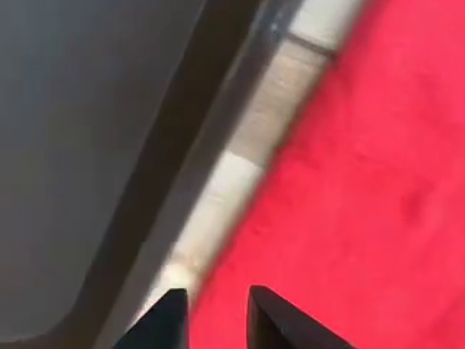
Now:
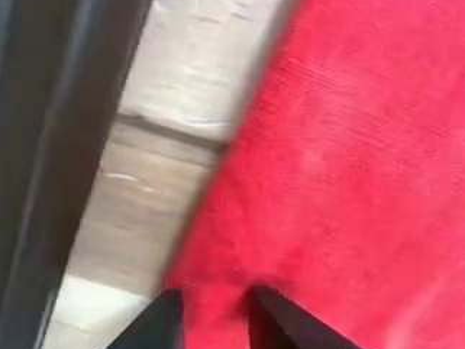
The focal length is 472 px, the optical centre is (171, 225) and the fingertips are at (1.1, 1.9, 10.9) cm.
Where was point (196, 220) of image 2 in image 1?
[309, 108]
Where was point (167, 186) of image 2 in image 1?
[293, 81]
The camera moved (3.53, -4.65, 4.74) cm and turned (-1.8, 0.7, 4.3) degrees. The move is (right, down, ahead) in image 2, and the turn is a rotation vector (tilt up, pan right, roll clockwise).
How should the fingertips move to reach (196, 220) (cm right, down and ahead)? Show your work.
Match in image 1: (309, 108)
Lens distortion: small
With the camera's turn undone = (309, 108) rotated by (1.8, -0.7, -4.3) degrees = (294, 83)
Disparity in y = 83 − 220 = -137 px
Pixels from centre = 83 − 225 = -142 px
Depth = (focal length × move down − pixels from centre × move ahead) ÷ disparity = (472 × (-4.65) − (-142) × 4.74) ÷ (-137) = (-2194.8 − (-673.08)) ÷ (-137) = -1521.72 ÷ (-137) = 11.1 cm
Right of the camera = (x − centre x) × depth ÷ focal length = (196 − 171) × 11.1 ÷ 472 = 0.6 cm
Down from the camera = (y − centre y) × depth ÷ focal length = (220 − 225) × 11.1 ÷ 472 = -0.1 cm
Offset = (right, down, depth) − fingertips = (0.6, -0.1, 11.1) − (1.1, 1.9, 10.9) = (-0.5, -2.0, 0.2) cm
Would the fingertips close on that exact spot? maybe
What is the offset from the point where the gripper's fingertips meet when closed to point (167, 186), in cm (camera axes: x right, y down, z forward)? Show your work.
Match in image 1: (293, 81)
Lens distortion: small
With the camera's turn undone = (293, 81) rotated by (1.8, -0.7, -4.3) degrees = (276, 56)
Disparity in y = 56 − 186 = -130 px
Pixels from centre = 56 − 225 = -169 px
Depth = (focal length × move down − pixels from centre × move ahead) ÷ disparity = (472 × (-4.65) − (-169) × 4.74) ÷ (-130) = (-2194.8 − (-801.06)) ÷ (-130) = -1393.74 ÷ (-130) = 10.7 cm
Right of the camera = (x − centre x) × depth ÷ focal length = (167 − 171) × 10.7 ÷ 472 = -0.1 cm
Down from the camera = (y − centre y) × depth ÷ focal length = (186 − 225) × 10.7 ÷ 472 = -0.9 cm
Offset = (right, down, depth) − fingertips = (-0.1, -0.9, 10.7) − (1.1, 1.9, 10.9) = (-1.2, -2.8, -0.2) cm
Would the fingertips close on that exact spot? no
